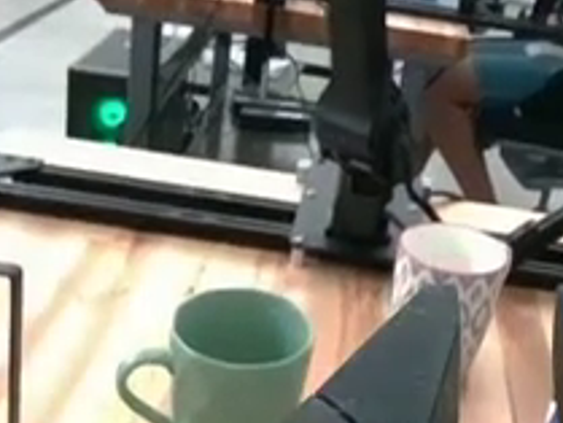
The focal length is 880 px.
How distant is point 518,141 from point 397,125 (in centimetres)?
141.9

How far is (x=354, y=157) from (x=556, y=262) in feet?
0.78

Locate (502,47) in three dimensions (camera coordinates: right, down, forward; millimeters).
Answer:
(516, -383, 1973)

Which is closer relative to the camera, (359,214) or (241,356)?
(241,356)

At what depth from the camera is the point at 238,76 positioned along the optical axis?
9.559 feet

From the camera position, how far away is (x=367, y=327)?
746 millimetres

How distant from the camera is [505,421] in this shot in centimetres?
64.5

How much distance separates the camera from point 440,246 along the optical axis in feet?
2.18

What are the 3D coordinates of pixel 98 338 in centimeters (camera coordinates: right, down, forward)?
(-13.4, 9.5, 69.9)

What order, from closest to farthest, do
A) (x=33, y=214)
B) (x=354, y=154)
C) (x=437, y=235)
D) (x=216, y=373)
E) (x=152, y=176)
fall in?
(x=216, y=373) < (x=437, y=235) < (x=354, y=154) < (x=33, y=214) < (x=152, y=176)

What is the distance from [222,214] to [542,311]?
327mm

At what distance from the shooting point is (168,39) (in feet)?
7.01

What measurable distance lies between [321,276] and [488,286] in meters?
0.21

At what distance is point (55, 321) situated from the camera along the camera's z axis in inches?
28.05

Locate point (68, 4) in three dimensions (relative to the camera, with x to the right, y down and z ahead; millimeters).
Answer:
(-1102, -1106, 4851)

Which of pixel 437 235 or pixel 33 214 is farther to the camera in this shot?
pixel 33 214

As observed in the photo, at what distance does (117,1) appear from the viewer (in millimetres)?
1842

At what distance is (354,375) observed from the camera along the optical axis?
7.9 cm

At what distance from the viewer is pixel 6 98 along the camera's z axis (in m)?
3.53

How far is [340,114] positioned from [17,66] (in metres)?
3.37

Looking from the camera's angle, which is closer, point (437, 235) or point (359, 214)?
point (437, 235)

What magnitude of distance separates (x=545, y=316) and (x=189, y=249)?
0.34 metres

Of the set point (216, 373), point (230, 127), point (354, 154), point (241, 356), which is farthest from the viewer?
point (230, 127)
